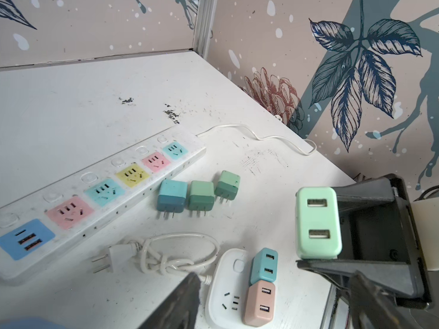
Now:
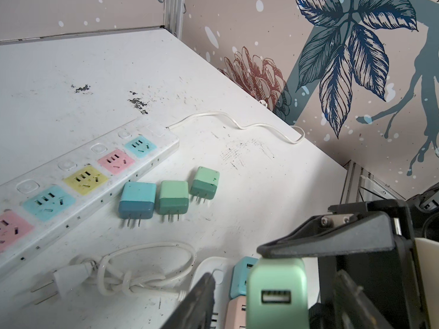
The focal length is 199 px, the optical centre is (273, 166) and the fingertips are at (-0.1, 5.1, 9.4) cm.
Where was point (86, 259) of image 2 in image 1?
[131, 240]
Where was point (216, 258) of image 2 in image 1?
[237, 249]
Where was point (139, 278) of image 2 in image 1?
[173, 261]
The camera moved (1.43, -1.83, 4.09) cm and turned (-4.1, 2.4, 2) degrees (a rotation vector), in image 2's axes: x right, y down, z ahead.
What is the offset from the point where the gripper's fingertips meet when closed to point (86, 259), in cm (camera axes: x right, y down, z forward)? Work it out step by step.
Same point in image 1: (131, 240)
Lens distortion: small
Without the rotation = (131, 240) rotated by (4.1, -2.4, -2) degrees = (124, 231)
Disparity in x = 124 − 86 = 38 px
Pixels from centre = 124 − 273 = -149 px
Depth = (focal length × move right − pixels from centre × move ahead) / disparity = (199 × 1.43 − (-149) × 4.09) / 38 = (284.57 − (-609.41)) / 38 = 893.98 / 38 = 23.5 cm
Right of the camera ≈ -22.2 cm
Down from the camera ≈ 10.3 cm
From the fingertips = (right, down, depth) − fingertips = (-22.2, 10.3, 23.5) − (-0.1, 5.1, 9.4) = (-22.1, 5.2, 14.1) cm
Would closing now pinch that exact spot? no
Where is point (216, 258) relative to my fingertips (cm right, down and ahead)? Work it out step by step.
Same point in image 1: (237, 249)
Lens distortion: small
Without the rotation = (237, 249) rotated by (4.1, -2.4, -2) degrees = (232, 235)
Disparity in y = 235 − 258 = -23 px
Pixels from centre = 235 − 166 = 69 px
Depth = (focal length × move down − pixels from centre × move ahead) / disparity = (199 × (-1.83) − 69 × 4.09) / (-23) = (-364.17 − 282.21) / (-23) = -646.38 / (-23) = 28.1 cm
Right of the camera ≈ -8.1 cm
Down from the camera ≈ 12.1 cm
From the fingertips = (right, down, depth) − fingertips = (-8.1, 12.1, 28.1) − (-0.1, 5.1, 9.4) = (-8.0, 7.0, 18.7) cm
Would closing now pinch that exact spot? no
